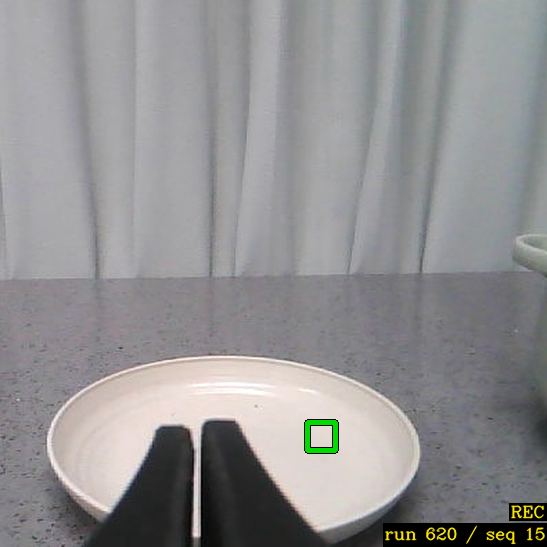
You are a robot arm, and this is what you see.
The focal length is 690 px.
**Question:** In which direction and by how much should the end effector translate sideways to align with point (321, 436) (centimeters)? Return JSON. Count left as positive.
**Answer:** {"left_cm": -7.8}

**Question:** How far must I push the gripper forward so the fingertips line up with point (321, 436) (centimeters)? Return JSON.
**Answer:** {"answer_cm": 24.0}

